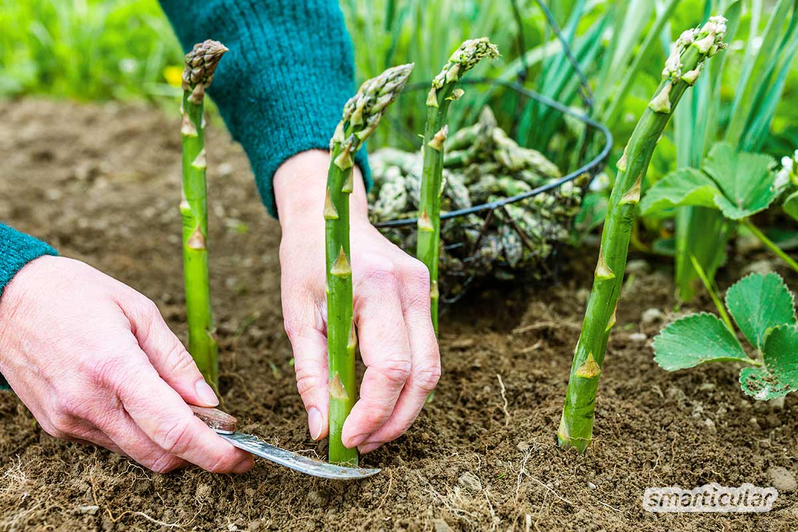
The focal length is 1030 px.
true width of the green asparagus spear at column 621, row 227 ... 1.4 cm
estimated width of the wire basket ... 17.1 cm
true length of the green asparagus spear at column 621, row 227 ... 23.1 cm
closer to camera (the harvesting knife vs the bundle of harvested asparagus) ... The harvesting knife
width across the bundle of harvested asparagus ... 14.8 cm
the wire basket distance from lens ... 76.6 cm
